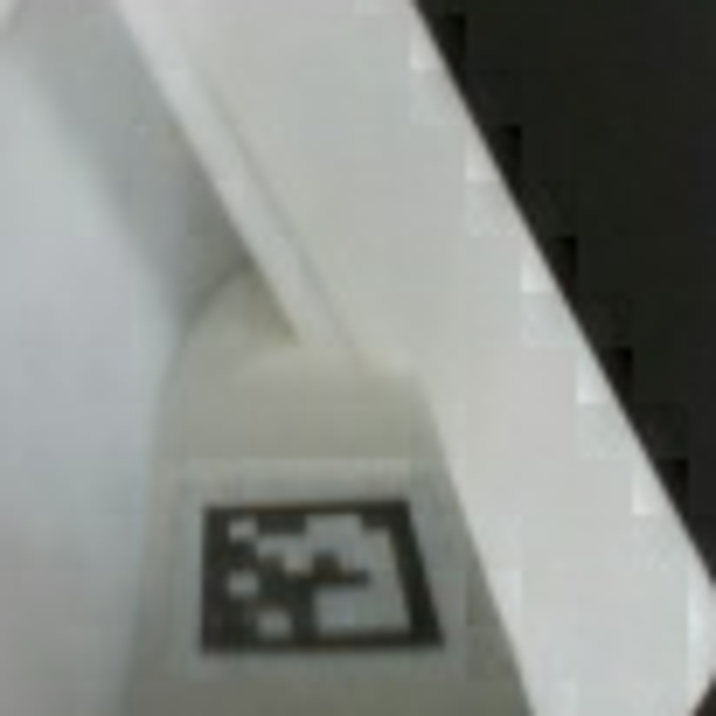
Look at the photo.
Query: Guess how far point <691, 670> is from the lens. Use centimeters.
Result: roughly 14.7 cm
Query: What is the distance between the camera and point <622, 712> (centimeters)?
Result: roughly 14.6 cm
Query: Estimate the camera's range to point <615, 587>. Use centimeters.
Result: roughly 14.3 cm
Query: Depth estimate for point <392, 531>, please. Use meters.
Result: roughly 0.088 m
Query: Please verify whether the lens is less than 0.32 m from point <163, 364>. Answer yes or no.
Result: yes
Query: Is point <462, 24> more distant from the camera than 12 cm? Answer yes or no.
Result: yes
